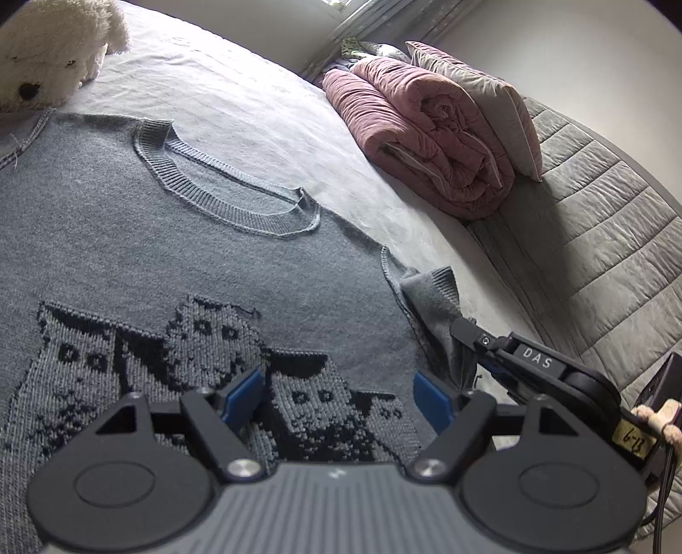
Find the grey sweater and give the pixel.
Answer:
(171, 256)

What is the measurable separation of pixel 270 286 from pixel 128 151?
0.523ft

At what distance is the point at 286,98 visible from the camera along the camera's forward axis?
63.1 cm

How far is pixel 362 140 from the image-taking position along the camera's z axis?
0.69 metres

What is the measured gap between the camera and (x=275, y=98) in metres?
0.58

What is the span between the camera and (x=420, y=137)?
69.6 centimetres

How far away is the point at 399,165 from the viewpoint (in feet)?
2.44

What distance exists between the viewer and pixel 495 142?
0.76 m

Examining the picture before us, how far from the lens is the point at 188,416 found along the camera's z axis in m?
0.08

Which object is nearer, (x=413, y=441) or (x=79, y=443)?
(x=79, y=443)

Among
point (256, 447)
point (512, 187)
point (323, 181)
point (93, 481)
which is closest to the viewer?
point (93, 481)

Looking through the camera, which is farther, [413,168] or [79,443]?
[413,168]

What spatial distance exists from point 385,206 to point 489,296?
0.28 m

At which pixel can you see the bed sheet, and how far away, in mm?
[264,115], 452 mm

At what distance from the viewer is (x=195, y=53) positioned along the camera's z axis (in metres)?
0.48

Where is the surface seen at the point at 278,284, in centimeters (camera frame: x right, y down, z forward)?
(-4.0, -1.1, 21.7)

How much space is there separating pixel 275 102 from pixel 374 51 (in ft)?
4.53

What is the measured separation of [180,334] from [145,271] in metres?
0.04

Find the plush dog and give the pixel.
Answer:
(51, 56)

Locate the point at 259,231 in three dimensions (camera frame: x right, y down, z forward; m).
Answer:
(-0.060, -0.054, 0.241)
